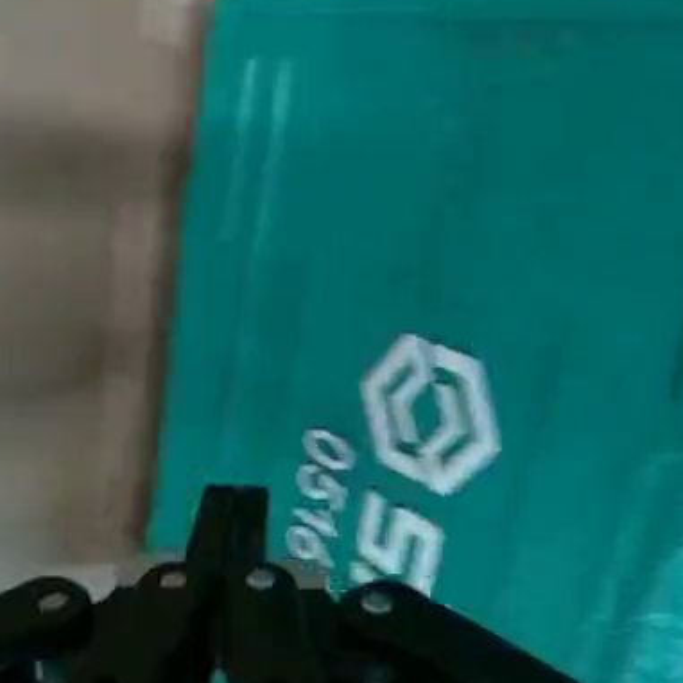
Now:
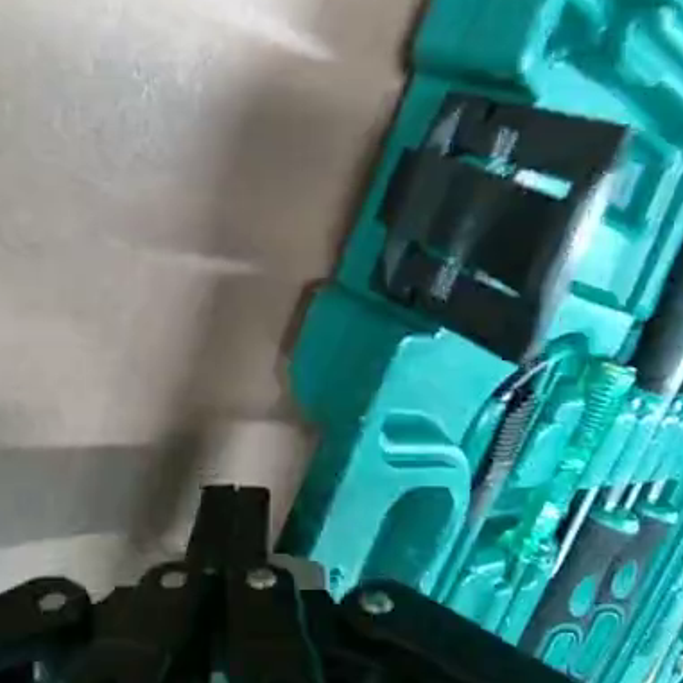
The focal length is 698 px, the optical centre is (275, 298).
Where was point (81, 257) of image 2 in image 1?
out of view
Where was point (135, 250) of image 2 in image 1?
out of view
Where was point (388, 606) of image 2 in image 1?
on the gripper
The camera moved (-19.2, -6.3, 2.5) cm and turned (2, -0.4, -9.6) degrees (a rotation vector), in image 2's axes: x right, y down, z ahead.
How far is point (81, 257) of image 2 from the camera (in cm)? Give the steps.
Same point in image 1: out of view, so can't triangulate
Depth by eye ≈ 13.2 cm
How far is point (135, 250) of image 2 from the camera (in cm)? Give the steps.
Same point in image 1: out of view, so can't triangulate
Depth by eye ≈ 13.8 cm
